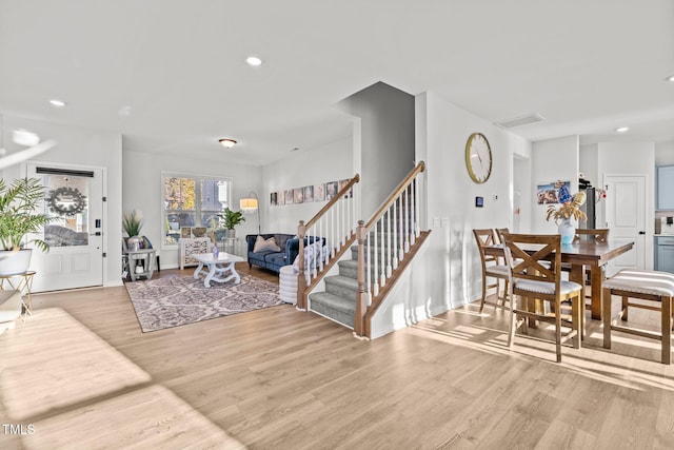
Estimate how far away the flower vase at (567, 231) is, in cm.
350.6
